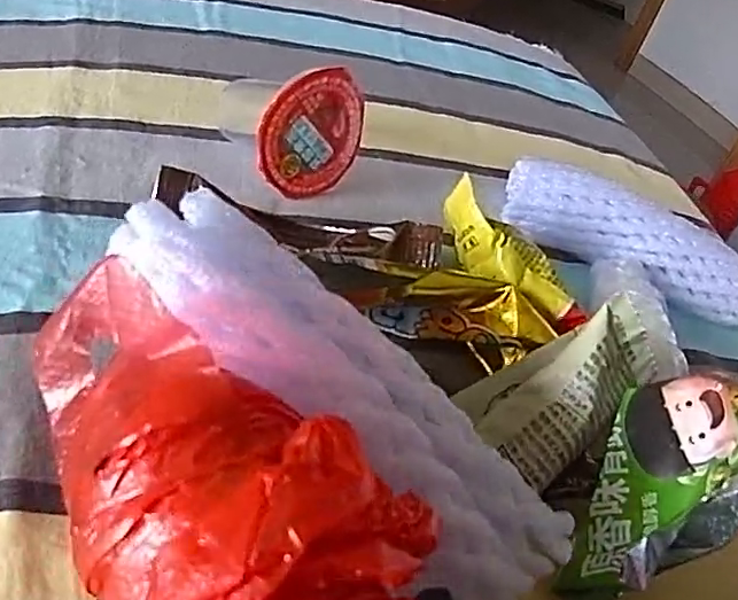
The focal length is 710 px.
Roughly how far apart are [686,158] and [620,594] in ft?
7.05

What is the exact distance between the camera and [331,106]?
9.07 inches

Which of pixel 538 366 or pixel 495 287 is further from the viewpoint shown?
pixel 495 287

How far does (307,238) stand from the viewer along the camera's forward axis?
8.12 inches

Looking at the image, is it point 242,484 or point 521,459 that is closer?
point 242,484

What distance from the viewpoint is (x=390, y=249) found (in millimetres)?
208

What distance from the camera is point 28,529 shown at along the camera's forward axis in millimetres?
126

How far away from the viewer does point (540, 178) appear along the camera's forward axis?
10.13 inches

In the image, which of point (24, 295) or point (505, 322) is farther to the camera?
point (505, 322)

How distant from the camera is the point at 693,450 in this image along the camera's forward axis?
0.14 meters

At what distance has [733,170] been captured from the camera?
118.3 centimetres

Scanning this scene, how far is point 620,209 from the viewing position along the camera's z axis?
10.19 inches

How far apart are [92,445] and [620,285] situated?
0.625 feet

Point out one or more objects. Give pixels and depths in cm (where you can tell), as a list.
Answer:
- green packet [683, 486]: 13.0 cm
- crumpled red plastic bag [258, 555]: 8.0 cm
- red-lidded jelly cup [310, 131]: 23.0 cm
- white foam net [339, 372]

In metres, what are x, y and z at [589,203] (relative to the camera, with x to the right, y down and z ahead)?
(0.084, -0.038, 0.258)

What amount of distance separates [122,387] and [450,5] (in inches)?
66.49

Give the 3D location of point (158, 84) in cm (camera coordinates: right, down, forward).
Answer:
(-8.3, -9.2, 27.4)

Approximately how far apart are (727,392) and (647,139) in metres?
2.07
